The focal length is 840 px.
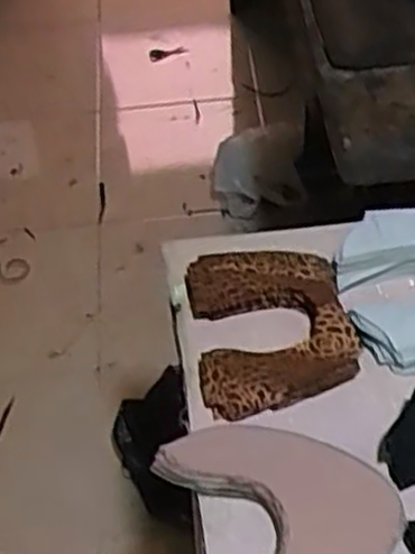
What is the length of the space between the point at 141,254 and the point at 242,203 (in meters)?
0.268

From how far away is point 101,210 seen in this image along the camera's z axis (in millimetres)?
2131

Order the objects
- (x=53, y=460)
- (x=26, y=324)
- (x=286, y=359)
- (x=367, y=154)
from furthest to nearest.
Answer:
(x=26, y=324), (x=53, y=460), (x=367, y=154), (x=286, y=359)

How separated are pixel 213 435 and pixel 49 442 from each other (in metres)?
0.984

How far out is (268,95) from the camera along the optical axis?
231.8 centimetres

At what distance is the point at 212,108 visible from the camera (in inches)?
90.48

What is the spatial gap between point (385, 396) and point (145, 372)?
0.971m

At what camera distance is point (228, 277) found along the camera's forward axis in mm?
774

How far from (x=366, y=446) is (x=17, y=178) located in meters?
1.635

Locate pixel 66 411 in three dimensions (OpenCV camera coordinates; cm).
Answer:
(-27.6, 26.3, 162.8)

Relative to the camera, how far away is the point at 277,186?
1903mm

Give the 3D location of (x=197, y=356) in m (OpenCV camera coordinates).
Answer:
(-0.009, 0.070, 0.742)

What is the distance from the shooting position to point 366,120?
3.184 feet

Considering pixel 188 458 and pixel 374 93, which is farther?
pixel 374 93

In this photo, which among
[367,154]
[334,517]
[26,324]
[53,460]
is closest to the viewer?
[334,517]

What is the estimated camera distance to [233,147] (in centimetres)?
189.0

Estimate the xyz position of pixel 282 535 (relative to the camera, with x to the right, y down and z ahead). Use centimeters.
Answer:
(5.6, 19.2, 61.3)

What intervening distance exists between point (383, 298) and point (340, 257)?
55 mm

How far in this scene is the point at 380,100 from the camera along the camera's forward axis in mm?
985

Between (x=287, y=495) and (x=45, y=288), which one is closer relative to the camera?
(x=287, y=495)

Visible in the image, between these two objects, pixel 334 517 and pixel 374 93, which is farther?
pixel 374 93

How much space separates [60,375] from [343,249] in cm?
105.2

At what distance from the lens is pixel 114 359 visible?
1691mm
